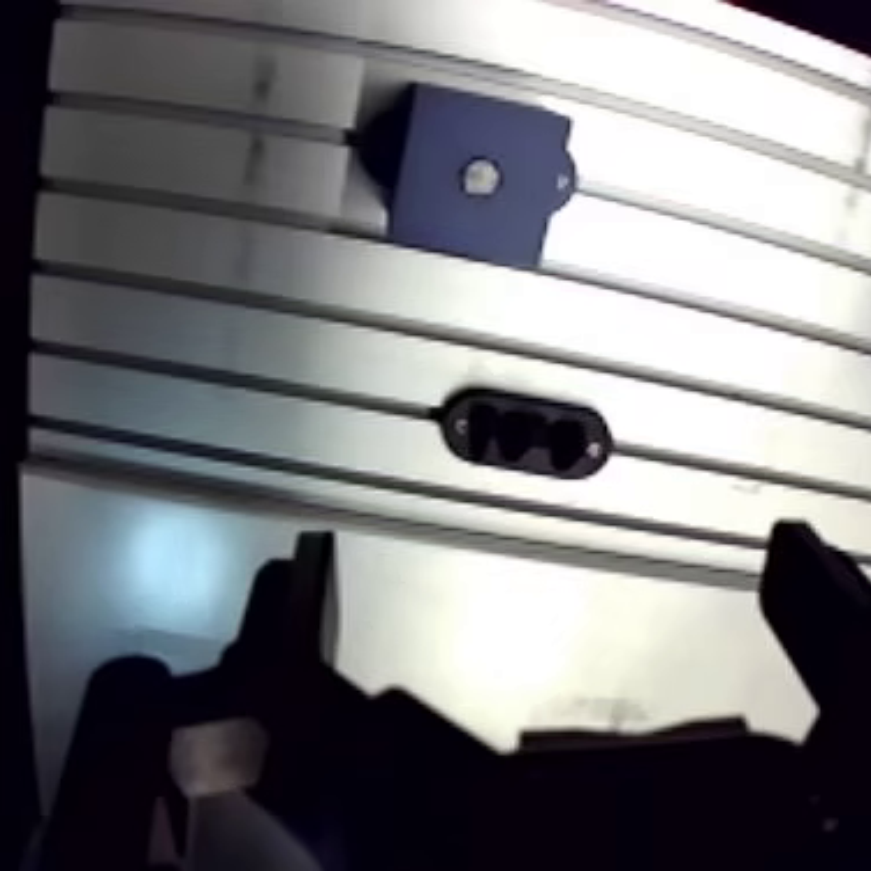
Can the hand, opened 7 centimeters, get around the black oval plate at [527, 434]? Yes.
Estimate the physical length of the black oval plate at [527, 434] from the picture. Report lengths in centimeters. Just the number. 11.0
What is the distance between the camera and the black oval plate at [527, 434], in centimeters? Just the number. 51.5
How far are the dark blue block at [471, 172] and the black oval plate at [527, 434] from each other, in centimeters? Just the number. 17.3
